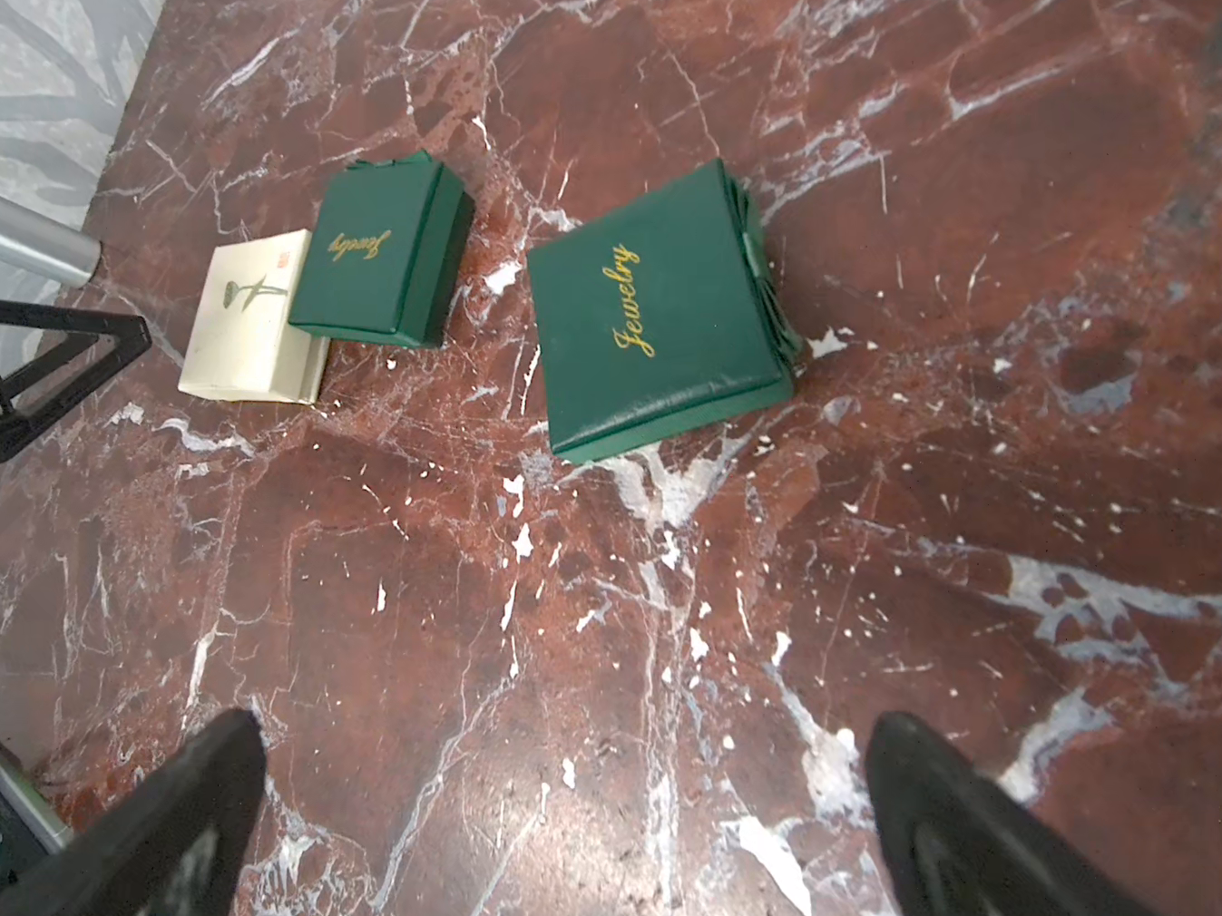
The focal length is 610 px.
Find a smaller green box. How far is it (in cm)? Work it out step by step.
Position in the image: (395, 211)
Endpoints: (362, 341), (406, 158)
Size in pixels = √((406 − 362)² + (341 − 158)²) = 188 px
True size ≈ 9.2 cm
Distance from the camera = focal length × true size ÷ size in pixels = 610 × 9.2 ÷ 188 = 29.9 cm
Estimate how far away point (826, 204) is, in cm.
23.7
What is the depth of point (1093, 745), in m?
0.162
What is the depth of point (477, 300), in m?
0.316
